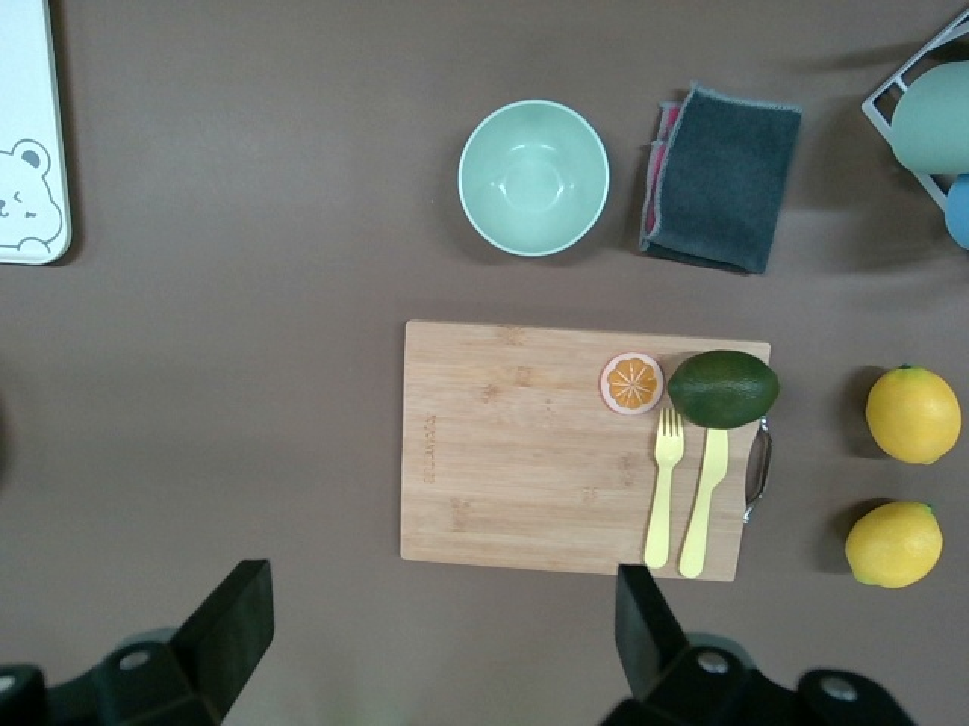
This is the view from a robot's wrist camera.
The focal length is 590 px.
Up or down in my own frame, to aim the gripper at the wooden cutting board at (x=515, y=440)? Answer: Down
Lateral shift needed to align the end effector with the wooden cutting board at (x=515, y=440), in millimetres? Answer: Right: 40 millimetres
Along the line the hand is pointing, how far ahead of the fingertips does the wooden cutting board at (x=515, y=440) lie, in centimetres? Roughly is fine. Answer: About 38 centimetres
